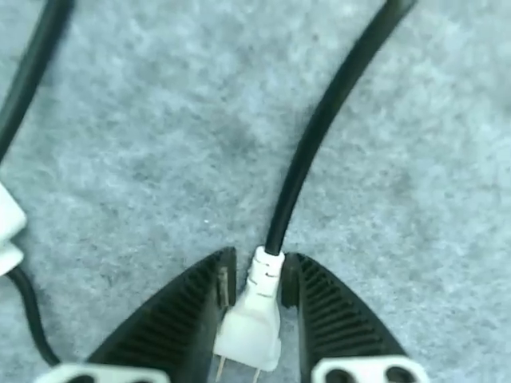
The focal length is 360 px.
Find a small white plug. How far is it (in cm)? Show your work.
Pixel: (247, 339)
Opposite edges: (226, 313), (279, 315)
Span in the image = √((279 - 226)² + (315 - 313)²) = 53 px
True span ≈ 1.7 cm
Depth = focal length · true span / span in the image = 360 · 1.7 / 53 = 11.5 cm
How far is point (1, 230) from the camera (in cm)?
9.8
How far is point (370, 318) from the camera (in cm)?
9.0
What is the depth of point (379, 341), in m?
0.083
